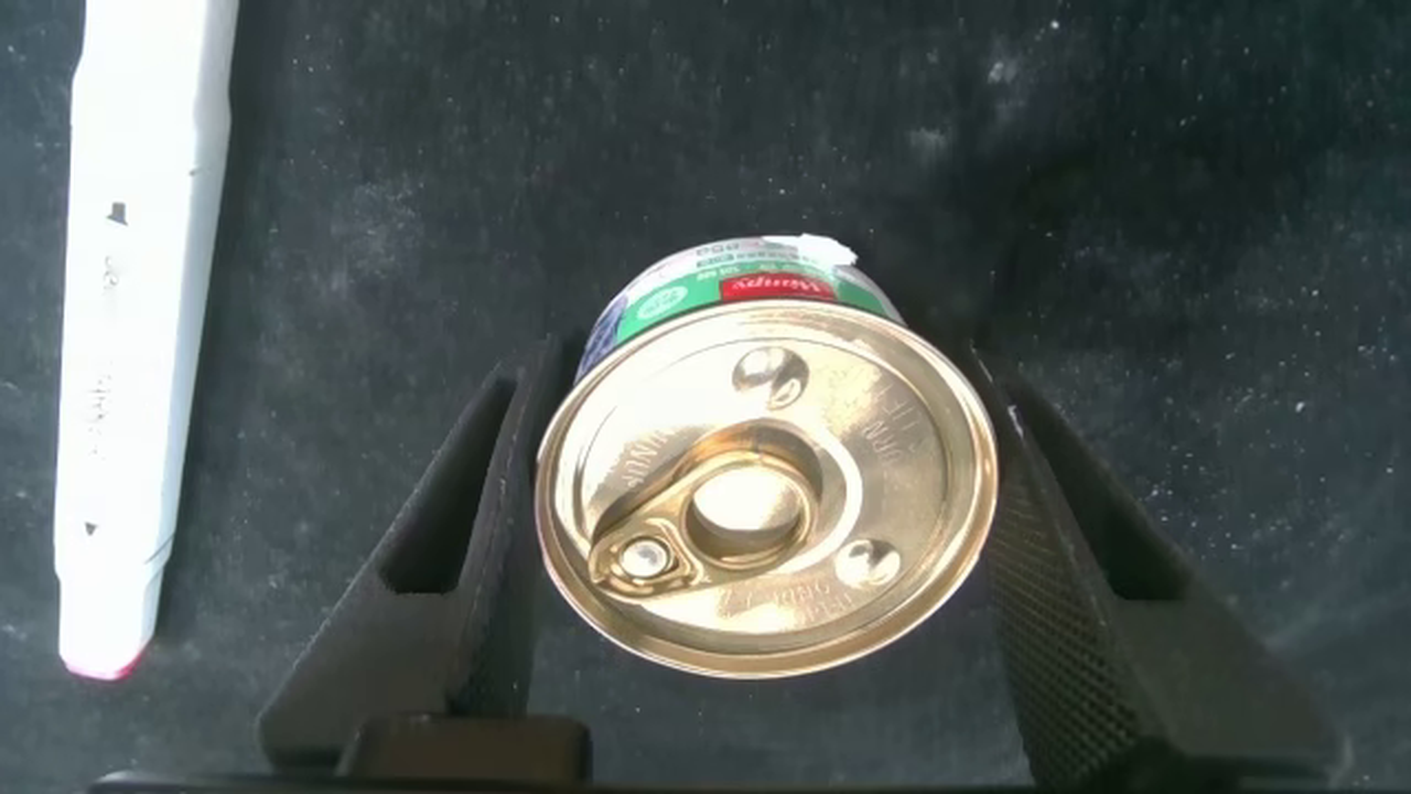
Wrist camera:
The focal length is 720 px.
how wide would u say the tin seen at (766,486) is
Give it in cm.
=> 6.9
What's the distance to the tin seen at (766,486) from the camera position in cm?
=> 10.8
